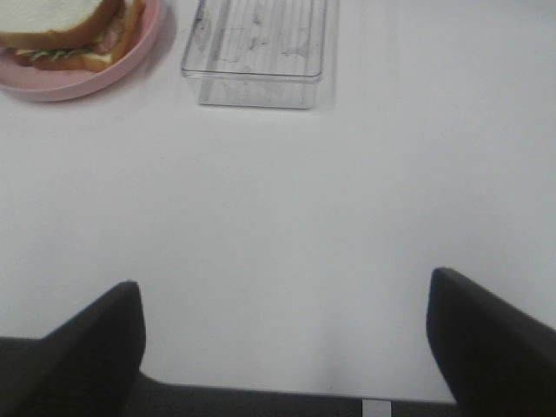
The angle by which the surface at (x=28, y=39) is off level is 86°.
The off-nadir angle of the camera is 28°.
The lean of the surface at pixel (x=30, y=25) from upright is 86°.
